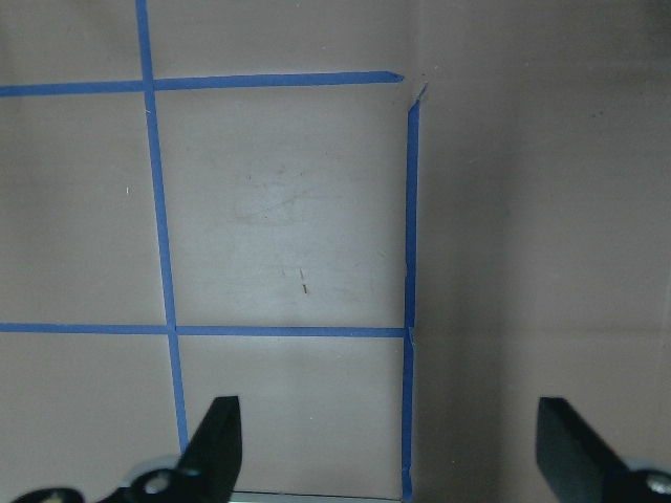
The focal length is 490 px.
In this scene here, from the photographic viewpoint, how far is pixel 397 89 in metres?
0.43

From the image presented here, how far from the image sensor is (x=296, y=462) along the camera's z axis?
521 millimetres

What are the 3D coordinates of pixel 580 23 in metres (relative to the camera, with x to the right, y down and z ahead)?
(0.195, -0.188, 0.403)

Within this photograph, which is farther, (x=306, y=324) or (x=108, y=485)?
(x=108, y=485)

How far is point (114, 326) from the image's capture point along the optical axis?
50.0cm

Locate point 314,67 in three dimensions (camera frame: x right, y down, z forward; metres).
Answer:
(-0.026, -0.160, 0.427)

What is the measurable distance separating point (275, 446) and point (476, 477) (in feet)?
0.70

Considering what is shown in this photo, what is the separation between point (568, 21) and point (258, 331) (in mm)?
392

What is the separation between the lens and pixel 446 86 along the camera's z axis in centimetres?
42.3

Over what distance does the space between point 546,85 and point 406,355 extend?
0.909 ft

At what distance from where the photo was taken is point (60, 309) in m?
0.50

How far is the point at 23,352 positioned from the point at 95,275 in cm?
12.6

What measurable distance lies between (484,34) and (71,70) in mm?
366

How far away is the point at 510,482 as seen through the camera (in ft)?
1.67

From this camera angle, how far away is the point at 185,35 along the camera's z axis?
42.7 cm

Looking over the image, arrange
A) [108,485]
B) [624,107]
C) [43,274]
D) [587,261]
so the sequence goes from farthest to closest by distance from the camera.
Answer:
1. [108,485]
2. [43,274]
3. [587,261]
4. [624,107]

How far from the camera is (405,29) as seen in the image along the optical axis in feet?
1.36

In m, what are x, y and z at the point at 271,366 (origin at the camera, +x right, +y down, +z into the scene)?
(-0.074, 0.117, 0.497)

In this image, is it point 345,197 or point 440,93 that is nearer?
point 440,93

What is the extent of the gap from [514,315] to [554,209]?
106 mm

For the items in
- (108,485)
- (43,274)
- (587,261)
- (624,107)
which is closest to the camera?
(624,107)

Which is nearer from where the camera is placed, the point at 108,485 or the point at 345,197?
the point at 345,197

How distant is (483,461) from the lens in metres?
0.51
